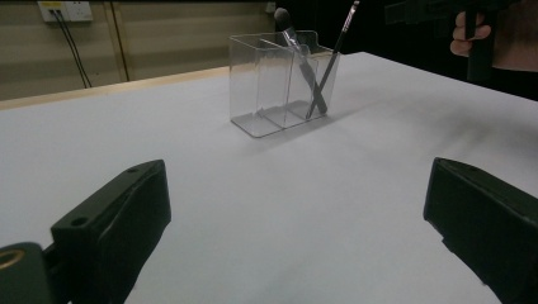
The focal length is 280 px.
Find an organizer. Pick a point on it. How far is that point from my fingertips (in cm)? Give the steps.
Where the fingertips would meet: at (292, 170), depth ≈ 11.4 cm
Organizer: at (267, 81), depth ≈ 28.1 cm
Forward = object depth − fingertip depth = 28.1 − 11.4 = 16.7 cm
Right of the fingertips ≈ -1.2 cm
Down from the fingertips ≈ -8.0 cm
Total distance = √(forward² + right² + down²) = √(16.7² + (-1.2)² + (-8.0)²) = 18.6 cm
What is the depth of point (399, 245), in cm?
20.6
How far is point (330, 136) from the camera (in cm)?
33.5
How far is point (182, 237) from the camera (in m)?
0.197
